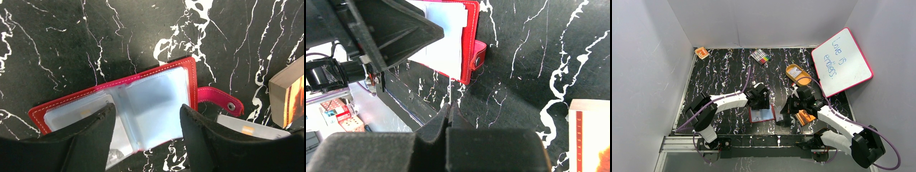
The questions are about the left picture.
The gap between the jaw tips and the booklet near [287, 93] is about 7.5 in.
